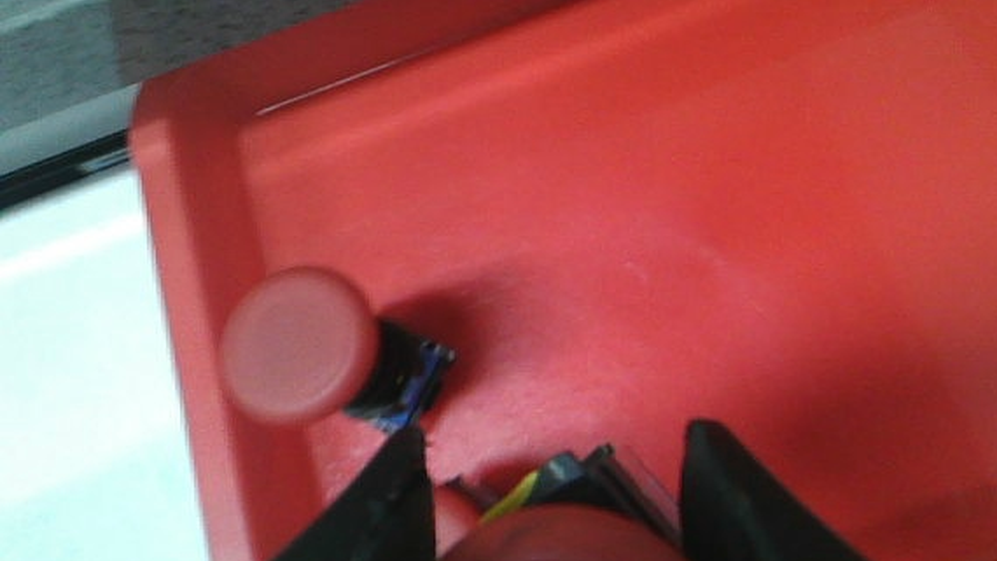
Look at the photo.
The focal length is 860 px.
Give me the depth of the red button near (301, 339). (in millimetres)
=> 209 millimetres
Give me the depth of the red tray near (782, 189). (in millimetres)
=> 280 millimetres
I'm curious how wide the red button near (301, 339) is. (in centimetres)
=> 3.9 centimetres
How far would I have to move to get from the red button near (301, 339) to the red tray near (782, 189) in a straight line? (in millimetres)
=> 159 millimetres
